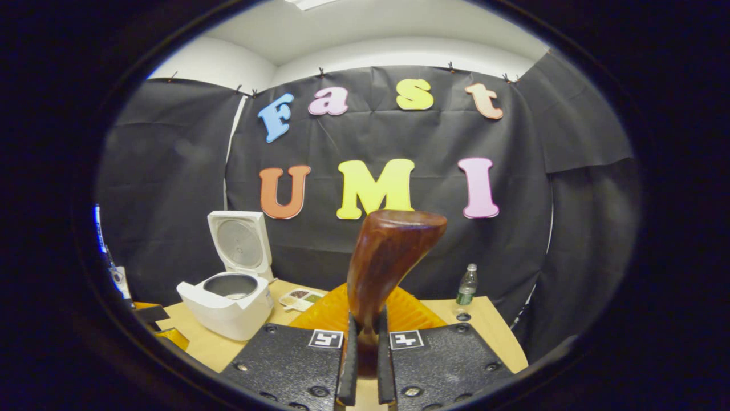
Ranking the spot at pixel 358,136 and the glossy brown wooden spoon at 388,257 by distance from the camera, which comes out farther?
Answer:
spot at pixel 358,136
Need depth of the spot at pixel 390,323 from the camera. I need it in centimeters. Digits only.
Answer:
8.4
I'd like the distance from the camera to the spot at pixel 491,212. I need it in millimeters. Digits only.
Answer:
685
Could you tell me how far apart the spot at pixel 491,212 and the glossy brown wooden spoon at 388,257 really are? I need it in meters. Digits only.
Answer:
0.830
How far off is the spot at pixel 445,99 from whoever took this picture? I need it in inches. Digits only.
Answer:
29.2
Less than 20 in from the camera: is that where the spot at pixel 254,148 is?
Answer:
No
